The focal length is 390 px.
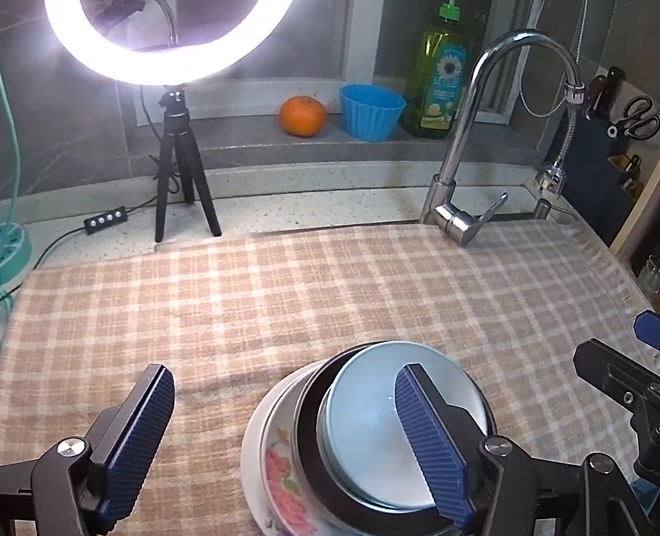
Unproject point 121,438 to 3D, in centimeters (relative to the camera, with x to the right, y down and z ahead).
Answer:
(-4.8, 4.0, 7.4)

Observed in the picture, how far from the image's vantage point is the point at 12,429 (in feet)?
0.822

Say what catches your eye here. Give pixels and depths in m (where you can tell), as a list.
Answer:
- checked cloth [293,291]: 0.431 m
- dark bowl [311,453]: 0.213 m
- pale blue bowl [393,434]
- floral plate [286,503]: 0.230 m

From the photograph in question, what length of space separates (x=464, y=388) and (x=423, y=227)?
336mm

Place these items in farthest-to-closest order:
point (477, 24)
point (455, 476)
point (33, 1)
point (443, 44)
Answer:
point (477, 24) → point (443, 44) → point (33, 1) → point (455, 476)

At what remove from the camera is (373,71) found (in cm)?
65.0

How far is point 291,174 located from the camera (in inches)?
23.67

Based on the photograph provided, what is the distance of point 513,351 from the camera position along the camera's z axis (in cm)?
41.6

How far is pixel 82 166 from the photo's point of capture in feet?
1.575

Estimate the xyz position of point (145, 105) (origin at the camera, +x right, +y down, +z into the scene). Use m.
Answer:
(-0.305, -0.278, 0.554)

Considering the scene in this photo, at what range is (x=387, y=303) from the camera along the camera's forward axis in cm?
43.8

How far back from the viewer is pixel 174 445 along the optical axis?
0.945 ft

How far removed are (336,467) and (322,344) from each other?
197 millimetres

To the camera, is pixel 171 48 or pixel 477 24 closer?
pixel 171 48

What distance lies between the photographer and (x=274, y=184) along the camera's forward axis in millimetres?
603

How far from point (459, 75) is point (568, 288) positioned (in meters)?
0.387

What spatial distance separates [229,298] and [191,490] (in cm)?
21.0

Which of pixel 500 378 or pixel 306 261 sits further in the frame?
pixel 306 261
